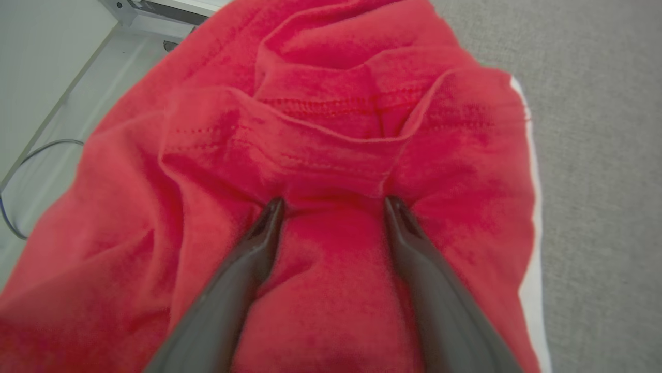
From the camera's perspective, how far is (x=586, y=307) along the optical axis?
3.12 inches

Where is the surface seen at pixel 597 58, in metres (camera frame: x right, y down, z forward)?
(0.120, -0.063, 0.103)

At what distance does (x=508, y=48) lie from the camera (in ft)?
0.35

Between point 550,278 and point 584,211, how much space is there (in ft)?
0.10

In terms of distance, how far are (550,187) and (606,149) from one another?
0.03 metres

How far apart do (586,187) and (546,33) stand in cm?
7.4

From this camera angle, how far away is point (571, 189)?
0.09m

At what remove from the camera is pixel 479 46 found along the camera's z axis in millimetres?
107

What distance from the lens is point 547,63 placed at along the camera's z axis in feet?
0.34

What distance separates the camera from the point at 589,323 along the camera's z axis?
0.256 ft

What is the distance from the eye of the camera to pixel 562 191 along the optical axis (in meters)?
0.09

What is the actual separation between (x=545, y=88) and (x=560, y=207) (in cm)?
5.1

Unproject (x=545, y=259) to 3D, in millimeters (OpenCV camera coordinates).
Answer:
(75, 21, 84)

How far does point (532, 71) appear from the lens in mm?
102

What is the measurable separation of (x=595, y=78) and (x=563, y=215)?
6.7 cm

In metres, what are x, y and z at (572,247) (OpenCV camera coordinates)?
(0.085, 0.017, 0.084)

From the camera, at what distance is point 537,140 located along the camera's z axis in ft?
0.31
